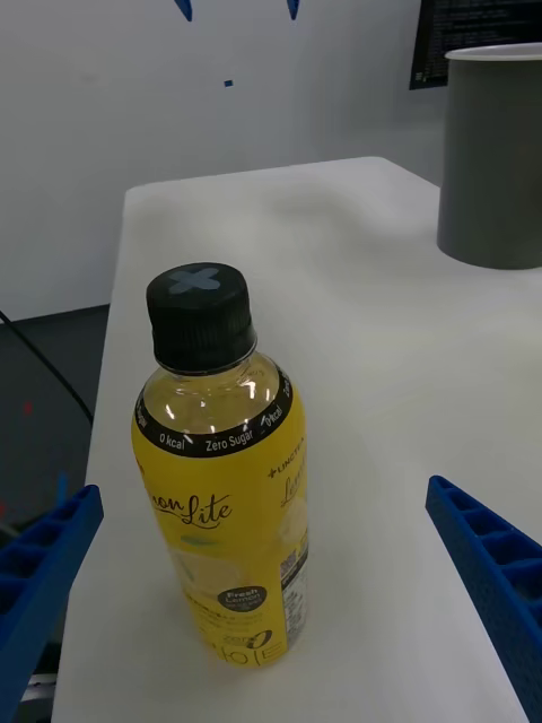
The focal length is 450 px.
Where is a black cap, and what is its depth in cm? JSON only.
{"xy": [191, 318], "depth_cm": 12.1}
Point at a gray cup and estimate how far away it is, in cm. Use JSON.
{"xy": [491, 186], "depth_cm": 51.1}
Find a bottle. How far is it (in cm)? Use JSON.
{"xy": [220, 450], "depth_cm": 13.5}
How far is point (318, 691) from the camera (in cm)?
21.7
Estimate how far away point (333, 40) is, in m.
1.631
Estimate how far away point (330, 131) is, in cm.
182.4
